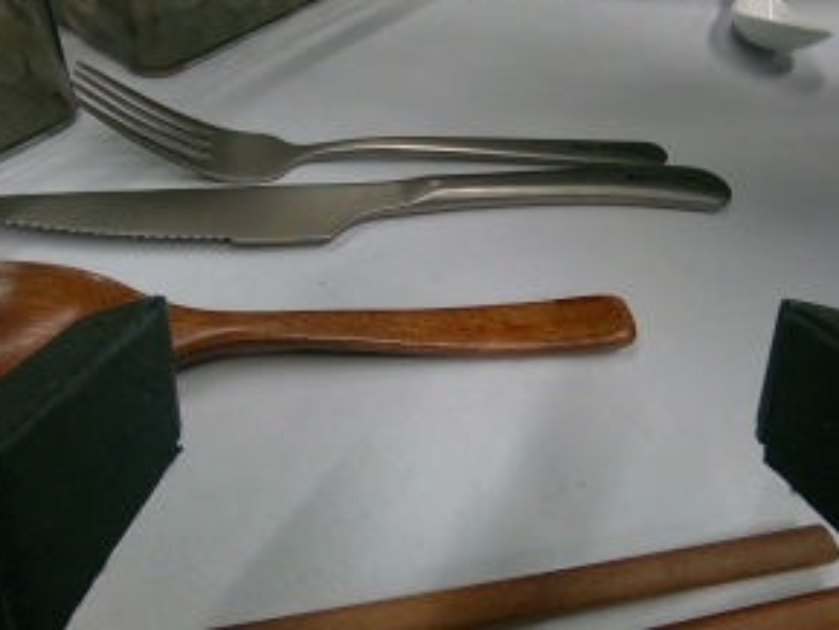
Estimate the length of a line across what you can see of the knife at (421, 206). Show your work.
Real size ≈ 21.3 cm
Edge pixels: (19, 225), (730, 192)
Apparent size = sqrt((730 - 19)^2 + (225 - 192)^2) = 712 px
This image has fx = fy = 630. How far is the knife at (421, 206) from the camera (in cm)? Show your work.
Depth = focal length * real size / apparent size = 630 * 21.3 / 712 = 18.8 cm
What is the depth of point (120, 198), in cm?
16.7
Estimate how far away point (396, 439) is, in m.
0.139
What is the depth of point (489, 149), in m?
0.206
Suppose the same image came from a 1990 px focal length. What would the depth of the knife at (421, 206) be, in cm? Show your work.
Depth = focal length * real size / apparent size = 1990 * 21.3 / 712 = 59.5 cm
